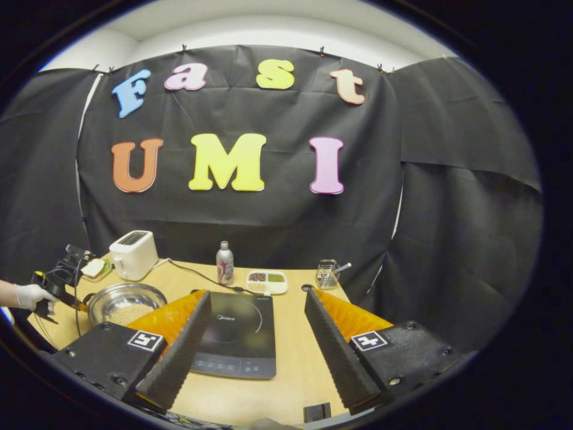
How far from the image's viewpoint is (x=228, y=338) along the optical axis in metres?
0.367

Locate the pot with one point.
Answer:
[127, 301]

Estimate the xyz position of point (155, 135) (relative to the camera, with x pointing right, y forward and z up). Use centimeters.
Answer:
(-64.3, 72.6, 46.9)

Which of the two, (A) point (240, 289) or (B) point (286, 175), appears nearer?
(A) point (240, 289)

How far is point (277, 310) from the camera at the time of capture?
55.6 cm

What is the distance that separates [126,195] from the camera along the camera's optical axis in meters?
0.751

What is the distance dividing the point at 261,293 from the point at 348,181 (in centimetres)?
69.0

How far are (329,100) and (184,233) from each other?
3.565ft

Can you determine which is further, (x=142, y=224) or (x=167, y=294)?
(x=142, y=224)

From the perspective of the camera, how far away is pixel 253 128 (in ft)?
2.688

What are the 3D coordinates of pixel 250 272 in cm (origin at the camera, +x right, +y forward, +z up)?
(-14.5, 77.1, -27.5)

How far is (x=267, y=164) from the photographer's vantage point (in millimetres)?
859

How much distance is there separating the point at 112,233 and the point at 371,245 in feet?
4.835

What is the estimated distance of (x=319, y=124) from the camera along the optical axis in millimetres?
845

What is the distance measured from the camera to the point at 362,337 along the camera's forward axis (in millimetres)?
70

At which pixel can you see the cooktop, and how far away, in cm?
(237, 334), 38.8 cm

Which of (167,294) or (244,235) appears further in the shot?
(244,235)

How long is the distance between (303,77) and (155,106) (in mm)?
819

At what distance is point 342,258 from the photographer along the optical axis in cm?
96.3
